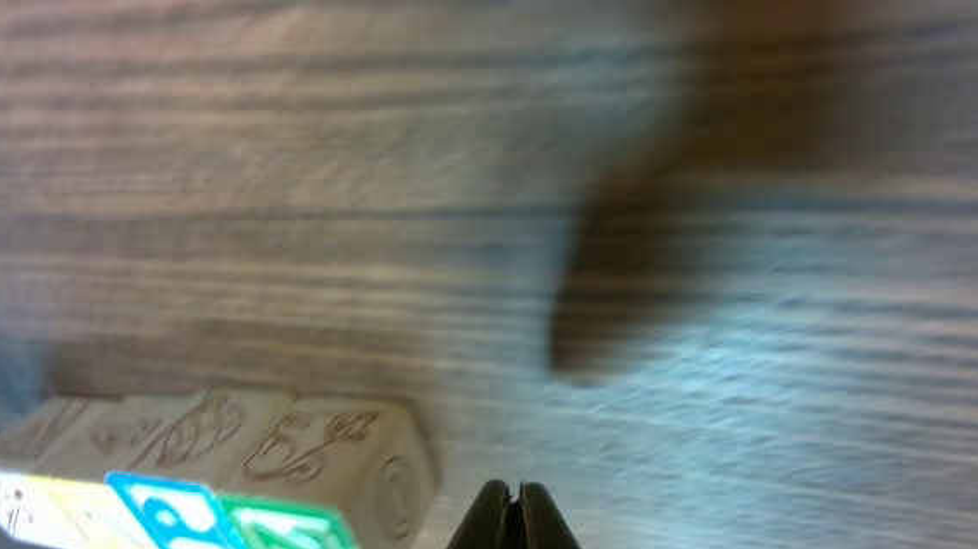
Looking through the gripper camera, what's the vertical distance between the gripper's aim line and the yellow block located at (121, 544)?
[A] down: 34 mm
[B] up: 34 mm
[A]
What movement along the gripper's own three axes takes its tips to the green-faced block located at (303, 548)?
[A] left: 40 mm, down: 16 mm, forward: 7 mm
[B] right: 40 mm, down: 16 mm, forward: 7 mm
[A]
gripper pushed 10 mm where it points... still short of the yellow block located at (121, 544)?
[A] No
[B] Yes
[B]
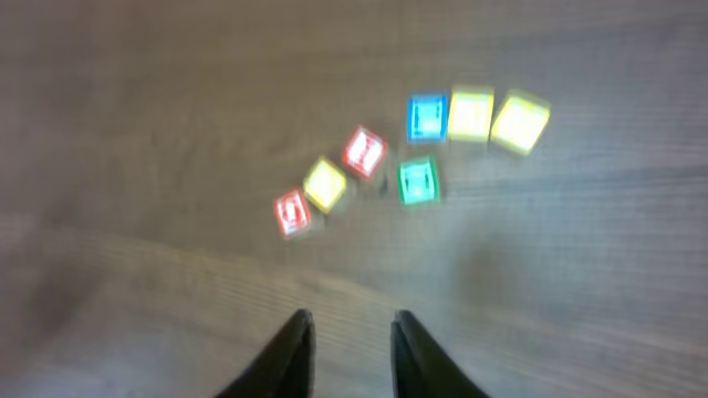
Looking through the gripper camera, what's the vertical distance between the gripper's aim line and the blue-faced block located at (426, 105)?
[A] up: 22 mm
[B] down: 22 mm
[A]
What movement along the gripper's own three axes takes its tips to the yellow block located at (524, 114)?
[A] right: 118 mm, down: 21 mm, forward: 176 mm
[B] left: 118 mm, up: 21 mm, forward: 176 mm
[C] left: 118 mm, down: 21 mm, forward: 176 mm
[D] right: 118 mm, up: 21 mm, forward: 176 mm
[D]
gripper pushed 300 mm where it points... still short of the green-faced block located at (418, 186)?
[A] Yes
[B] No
[B]
